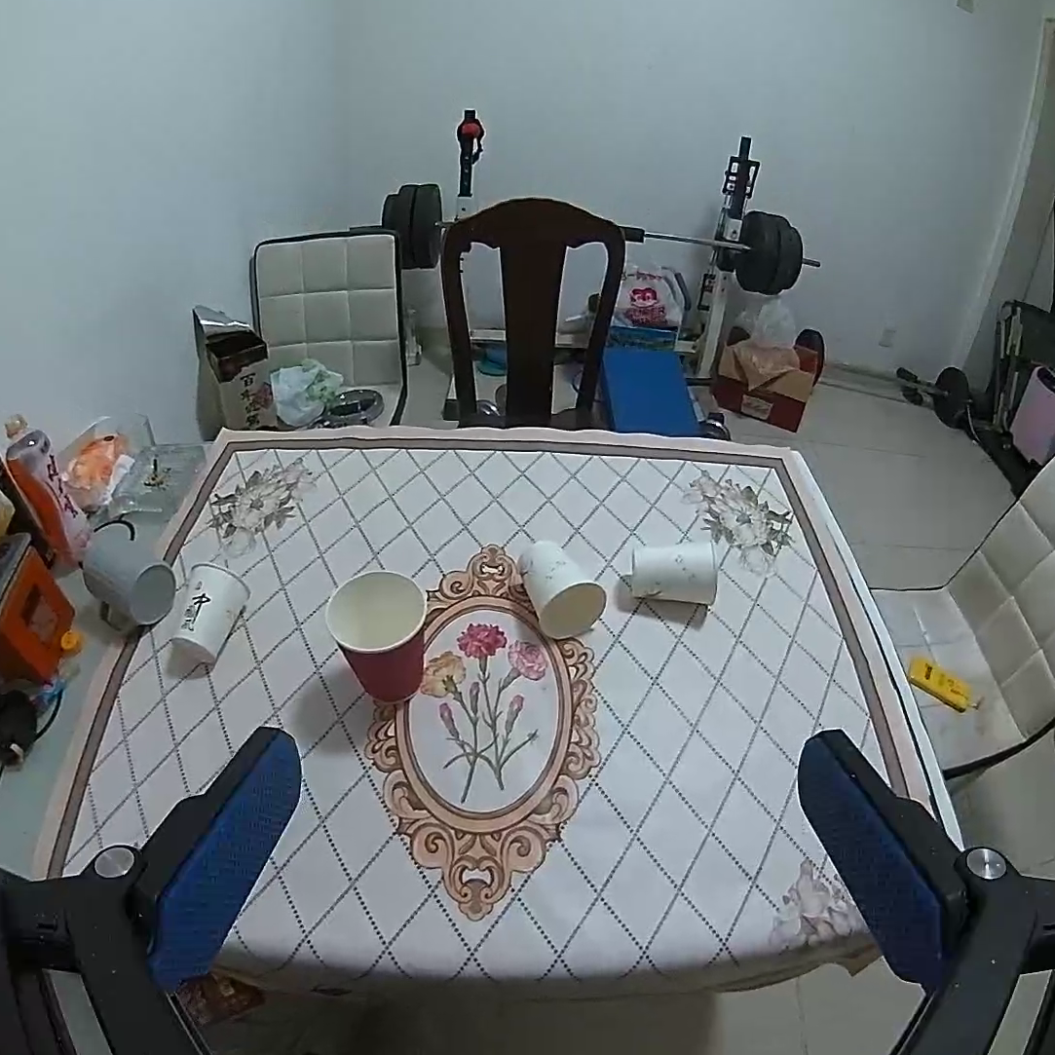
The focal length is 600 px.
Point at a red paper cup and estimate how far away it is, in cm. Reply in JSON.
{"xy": [376, 614], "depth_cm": 49.1}
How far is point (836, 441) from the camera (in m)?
2.241
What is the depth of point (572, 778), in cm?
50.0
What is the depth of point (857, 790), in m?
0.089
